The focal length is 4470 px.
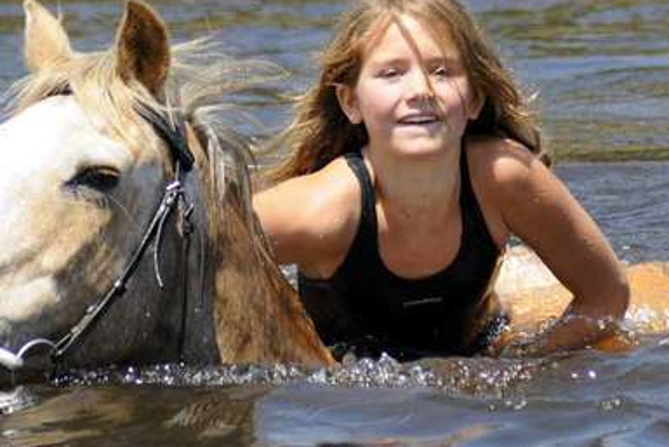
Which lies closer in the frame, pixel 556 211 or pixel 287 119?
pixel 556 211

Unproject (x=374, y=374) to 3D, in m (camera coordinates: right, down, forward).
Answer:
(0.11, 0.42, 12.49)

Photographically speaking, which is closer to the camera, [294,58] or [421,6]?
[421,6]

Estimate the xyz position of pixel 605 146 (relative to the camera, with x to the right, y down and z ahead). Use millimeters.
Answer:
(1312, -370, 21634)

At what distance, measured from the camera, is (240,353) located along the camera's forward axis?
11.5m

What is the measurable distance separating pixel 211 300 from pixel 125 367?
0.94ft

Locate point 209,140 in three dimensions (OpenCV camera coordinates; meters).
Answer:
(-0.32, -0.21, 11.32)

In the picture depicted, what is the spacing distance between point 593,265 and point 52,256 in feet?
9.48

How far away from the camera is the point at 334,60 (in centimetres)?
1309

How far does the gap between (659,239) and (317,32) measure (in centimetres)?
922

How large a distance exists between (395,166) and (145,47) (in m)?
1.71

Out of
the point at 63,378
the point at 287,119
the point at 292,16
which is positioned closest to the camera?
the point at 63,378

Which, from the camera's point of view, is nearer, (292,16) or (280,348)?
(280,348)

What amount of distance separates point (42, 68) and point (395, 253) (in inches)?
72.5

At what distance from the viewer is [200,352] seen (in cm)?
1142

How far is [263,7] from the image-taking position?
29.3m

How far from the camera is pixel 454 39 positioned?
1268cm

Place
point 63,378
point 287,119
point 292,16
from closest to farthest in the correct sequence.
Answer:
point 63,378 < point 287,119 < point 292,16

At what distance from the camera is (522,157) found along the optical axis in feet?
42.1

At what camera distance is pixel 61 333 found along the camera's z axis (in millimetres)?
10841

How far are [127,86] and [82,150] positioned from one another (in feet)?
1.47

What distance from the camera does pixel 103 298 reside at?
10.9 metres

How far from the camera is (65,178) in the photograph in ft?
34.8
